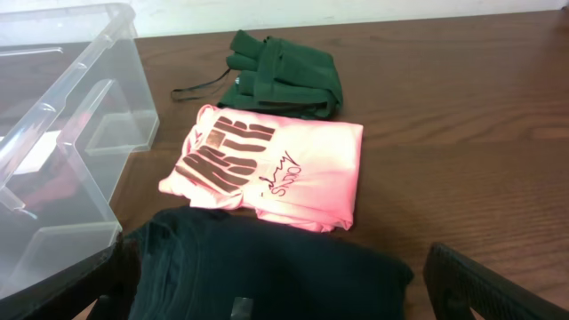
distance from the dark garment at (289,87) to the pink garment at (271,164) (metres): 0.091
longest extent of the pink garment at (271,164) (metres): 0.163
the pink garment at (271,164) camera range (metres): 0.266
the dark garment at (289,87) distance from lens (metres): 0.306
